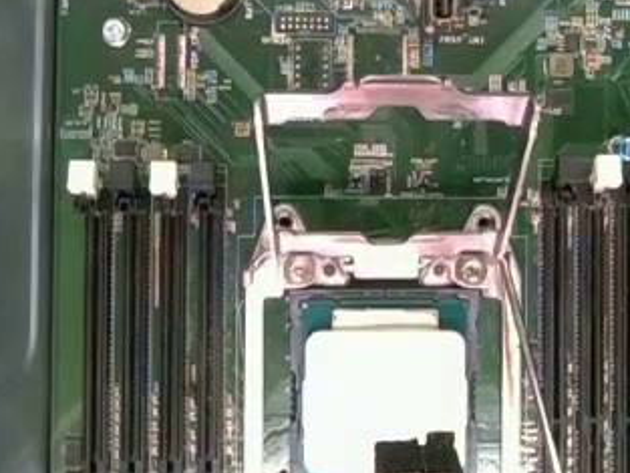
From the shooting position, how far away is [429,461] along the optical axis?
14.7 cm

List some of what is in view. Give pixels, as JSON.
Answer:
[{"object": "cpu cover", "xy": [397, 101]}]

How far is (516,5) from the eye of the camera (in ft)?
0.709

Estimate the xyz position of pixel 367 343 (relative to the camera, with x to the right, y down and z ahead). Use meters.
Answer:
(0.014, 0.028, 0.216)

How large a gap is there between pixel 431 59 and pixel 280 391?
0.328ft

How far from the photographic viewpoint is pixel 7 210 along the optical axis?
201 millimetres

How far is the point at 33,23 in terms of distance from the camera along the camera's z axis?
211 millimetres

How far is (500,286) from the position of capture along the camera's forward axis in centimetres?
22.0

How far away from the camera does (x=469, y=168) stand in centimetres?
22.0

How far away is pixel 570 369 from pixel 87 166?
0.458ft

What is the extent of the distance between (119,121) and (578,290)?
13.5 cm

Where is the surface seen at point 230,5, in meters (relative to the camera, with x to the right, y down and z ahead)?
(-0.023, -0.063, 0.215)

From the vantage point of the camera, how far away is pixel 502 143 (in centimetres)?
21.9

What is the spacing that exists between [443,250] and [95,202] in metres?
0.093

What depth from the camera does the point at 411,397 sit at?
0.709ft
